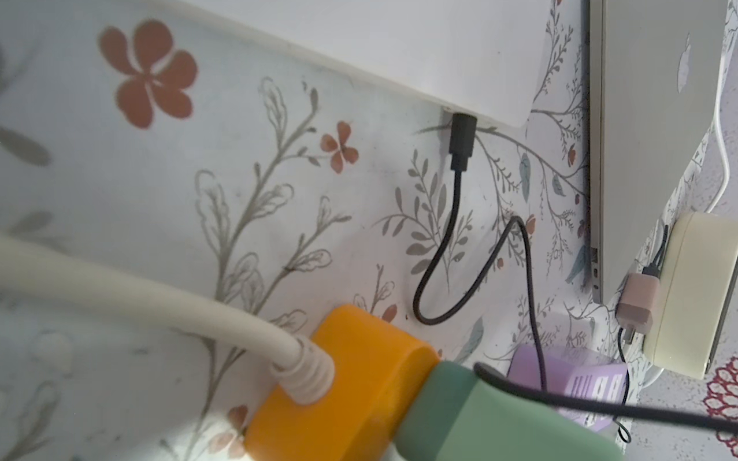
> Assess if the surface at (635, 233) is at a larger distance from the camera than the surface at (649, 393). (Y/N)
N.
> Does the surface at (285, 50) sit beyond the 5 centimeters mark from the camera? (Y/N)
Y.
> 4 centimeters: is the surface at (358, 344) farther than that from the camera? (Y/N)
Y.
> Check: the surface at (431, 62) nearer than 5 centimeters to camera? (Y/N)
N.
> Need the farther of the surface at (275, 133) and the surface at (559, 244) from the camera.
The surface at (559, 244).
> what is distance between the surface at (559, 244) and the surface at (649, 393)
61.0 centimeters.
